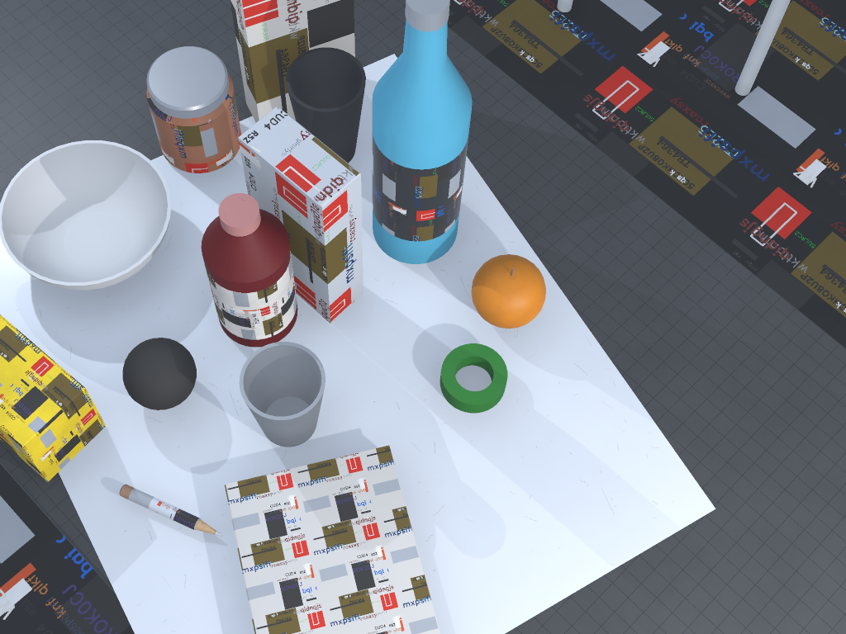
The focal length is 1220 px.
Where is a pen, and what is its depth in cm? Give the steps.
Pixel: (165, 509)
Edges: (121, 488), (221, 535)
Apparent size = sqrt((221 - 121)^2 + (535 - 488)^2) = 110 px
Real size ≈ 8.8 cm
Distance = focal length * real size / apparent size = 1220 * 8.8 / 110 = 97.6 cm
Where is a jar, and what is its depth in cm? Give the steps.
Pixel: (193, 109)
Edges: (182, 47), (204, 172)
Apparent size = sqrt((204 - 182)^2 + (172 - 47)^2) = 127 px
Real size ≈ 11.2 cm
Distance = focal length * real size / apparent size = 1220 * 11.2 / 127 = 107.6 cm
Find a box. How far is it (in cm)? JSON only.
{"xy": [309, 208], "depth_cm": 89.6}
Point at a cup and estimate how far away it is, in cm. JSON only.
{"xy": [328, 89], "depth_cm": 109.0}
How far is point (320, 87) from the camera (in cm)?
108.7
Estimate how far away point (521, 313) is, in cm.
100.9
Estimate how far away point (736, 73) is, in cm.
232.6
